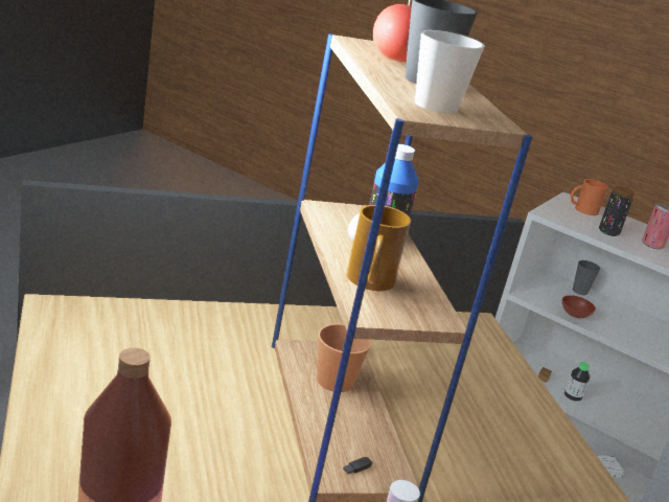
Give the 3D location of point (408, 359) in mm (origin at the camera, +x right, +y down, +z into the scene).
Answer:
(131, 193, 1526)

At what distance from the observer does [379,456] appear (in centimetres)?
124.3

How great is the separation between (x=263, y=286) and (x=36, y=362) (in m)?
0.44

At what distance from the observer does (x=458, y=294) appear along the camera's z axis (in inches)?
66.99

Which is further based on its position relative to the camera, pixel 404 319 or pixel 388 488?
pixel 388 488

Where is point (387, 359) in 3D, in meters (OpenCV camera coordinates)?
(0.093, 0.191, 1.513)

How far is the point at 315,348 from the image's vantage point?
1.47 meters

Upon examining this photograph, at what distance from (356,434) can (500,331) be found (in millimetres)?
512

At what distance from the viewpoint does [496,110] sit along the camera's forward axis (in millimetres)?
1035

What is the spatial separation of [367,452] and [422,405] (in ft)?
0.63

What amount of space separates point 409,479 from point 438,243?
1.803ft

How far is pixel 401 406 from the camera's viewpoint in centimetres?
139.4

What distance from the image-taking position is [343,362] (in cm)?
105.2

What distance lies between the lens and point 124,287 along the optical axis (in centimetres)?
152.1

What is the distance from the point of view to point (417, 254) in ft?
4.12

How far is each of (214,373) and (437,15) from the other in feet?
2.21

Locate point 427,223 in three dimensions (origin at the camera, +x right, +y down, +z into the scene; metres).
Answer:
(0.173, -0.052, 1.607)

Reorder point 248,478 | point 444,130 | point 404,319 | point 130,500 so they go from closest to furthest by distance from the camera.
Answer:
point 130,500
point 444,130
point 404,319
point 248,478

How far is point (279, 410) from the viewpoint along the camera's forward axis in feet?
4.34

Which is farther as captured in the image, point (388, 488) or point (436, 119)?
point (388, 488)

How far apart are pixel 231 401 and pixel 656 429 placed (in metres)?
1.76

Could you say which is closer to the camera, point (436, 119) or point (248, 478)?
point (436, 119)

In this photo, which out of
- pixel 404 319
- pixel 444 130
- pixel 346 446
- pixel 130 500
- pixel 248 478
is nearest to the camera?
pixel 130 500
